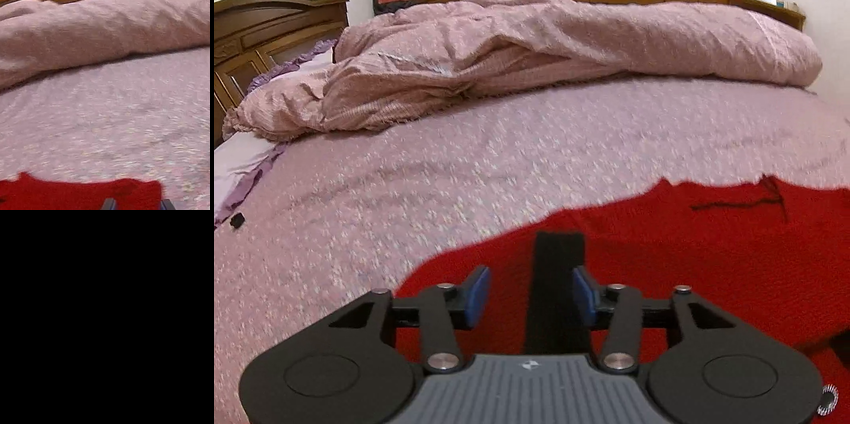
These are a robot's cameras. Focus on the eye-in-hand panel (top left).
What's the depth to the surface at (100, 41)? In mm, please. 607
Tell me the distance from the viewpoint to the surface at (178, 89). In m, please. 0.433
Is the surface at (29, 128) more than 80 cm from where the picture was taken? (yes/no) no
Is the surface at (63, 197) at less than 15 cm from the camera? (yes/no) no
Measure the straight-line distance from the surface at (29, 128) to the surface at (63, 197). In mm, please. 212
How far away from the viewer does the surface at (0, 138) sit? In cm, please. 41.7
